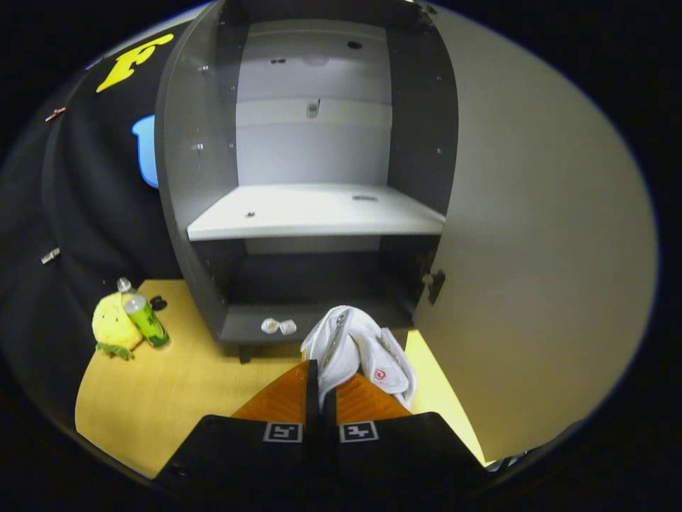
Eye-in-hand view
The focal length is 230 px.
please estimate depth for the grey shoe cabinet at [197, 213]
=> 25.4 cm.
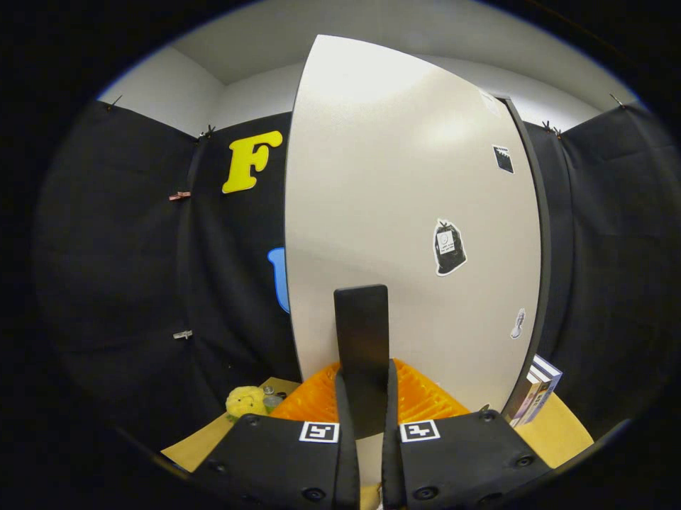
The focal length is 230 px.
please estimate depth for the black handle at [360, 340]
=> 12.9 cm.
